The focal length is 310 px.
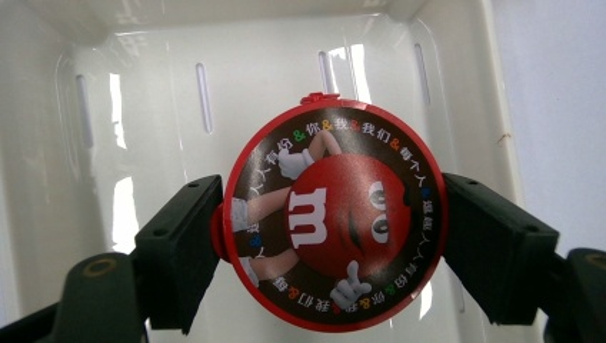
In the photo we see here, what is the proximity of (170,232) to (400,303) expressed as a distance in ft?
0.20

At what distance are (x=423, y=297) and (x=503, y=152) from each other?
0.287 feet

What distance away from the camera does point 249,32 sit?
16.2 centimetres

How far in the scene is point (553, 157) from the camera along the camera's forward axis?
0.19 metres

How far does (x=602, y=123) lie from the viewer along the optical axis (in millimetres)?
195

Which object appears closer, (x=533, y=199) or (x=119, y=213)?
(x=119, y=213)

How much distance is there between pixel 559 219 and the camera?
0.19 metres

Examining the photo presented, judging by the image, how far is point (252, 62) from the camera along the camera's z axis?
0.16 m

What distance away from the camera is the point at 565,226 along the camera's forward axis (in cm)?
18.8

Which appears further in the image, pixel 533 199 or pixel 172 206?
pixel 533 199

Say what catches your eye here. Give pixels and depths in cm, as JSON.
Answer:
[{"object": "cartoon lid", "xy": [336, 215], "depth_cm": 8.1}]

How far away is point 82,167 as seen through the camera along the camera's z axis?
0.15m

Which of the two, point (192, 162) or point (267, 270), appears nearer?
point (267, 270)

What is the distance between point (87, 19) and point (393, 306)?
0.541ft

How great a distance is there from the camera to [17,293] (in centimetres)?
10.6

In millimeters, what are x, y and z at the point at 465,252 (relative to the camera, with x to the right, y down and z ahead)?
(43, 21, 82)

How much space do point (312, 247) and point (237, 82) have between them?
109 mm

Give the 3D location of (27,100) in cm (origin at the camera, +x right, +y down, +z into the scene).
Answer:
(-11.3, -2.9, 12.7)
